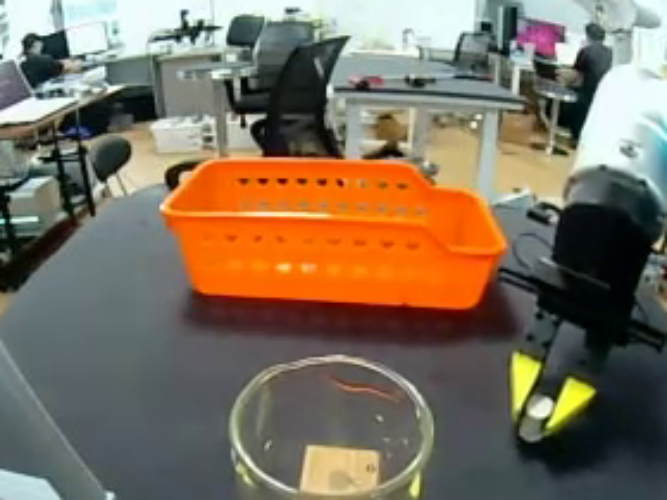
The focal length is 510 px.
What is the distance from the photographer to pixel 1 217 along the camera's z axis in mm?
2050

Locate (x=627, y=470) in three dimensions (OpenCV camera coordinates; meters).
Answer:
(0.206, 0.138, 0.278)

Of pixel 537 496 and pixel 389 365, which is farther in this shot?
pixel 389 365

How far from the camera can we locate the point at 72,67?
433.8cm

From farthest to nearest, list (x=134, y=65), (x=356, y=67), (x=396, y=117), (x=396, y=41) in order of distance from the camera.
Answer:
1. (x=134, y=65)
2. (x=396, y=117)
3. (x=396, y=41)
4. (x=356, y=67)

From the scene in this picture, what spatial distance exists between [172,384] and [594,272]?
312mm

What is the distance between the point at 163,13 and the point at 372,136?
2729mm

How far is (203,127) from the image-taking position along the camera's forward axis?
3.530m

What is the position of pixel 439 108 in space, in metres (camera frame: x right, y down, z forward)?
(0.371, -0.498, 1.690)

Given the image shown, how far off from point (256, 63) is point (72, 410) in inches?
88.75

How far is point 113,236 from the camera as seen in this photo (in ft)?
1.858

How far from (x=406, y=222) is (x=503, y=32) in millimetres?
4865

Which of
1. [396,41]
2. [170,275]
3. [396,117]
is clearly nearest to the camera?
[170,275]

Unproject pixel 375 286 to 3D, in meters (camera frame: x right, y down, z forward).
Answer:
(0.036, 0.031, 0.431)

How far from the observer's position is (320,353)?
38.2 cm

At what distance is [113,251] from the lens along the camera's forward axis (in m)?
0.533

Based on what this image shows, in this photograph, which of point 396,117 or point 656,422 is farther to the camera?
point 396,117

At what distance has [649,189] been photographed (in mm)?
297

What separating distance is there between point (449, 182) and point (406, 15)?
2.577 metres

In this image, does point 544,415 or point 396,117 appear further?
point 396,117

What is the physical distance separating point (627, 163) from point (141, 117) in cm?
515.7

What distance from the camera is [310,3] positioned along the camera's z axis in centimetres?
462.6

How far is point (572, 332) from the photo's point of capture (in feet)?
1.376
